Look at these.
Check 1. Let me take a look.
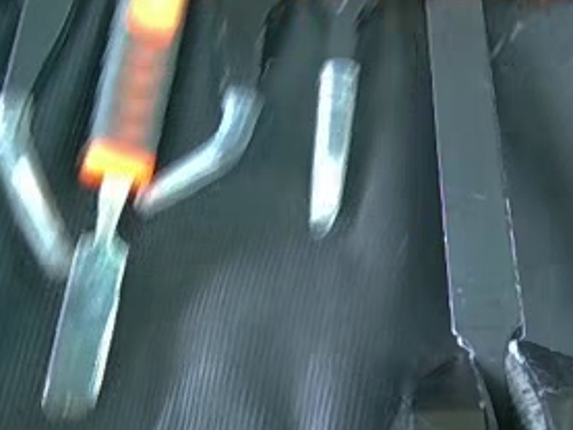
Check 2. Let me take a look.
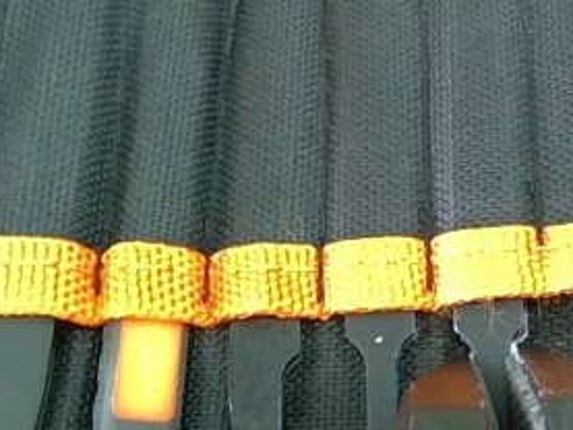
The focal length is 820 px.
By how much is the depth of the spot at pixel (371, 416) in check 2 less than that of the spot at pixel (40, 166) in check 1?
1.3 in.
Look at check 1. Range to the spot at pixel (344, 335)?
4.5 in.
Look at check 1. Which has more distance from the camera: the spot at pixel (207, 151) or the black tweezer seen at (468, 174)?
The spot at pixel (207, 151).
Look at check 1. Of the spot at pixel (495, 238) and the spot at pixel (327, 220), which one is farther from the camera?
The spot at pixel (327, 220).
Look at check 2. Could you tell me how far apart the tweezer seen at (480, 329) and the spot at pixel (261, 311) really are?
1.1 in.
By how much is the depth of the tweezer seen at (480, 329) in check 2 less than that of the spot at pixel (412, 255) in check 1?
1.0 in.
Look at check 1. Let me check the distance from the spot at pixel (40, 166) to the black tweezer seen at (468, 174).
2.5 in.
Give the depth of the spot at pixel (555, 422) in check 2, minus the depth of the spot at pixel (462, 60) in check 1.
-2.1 in.
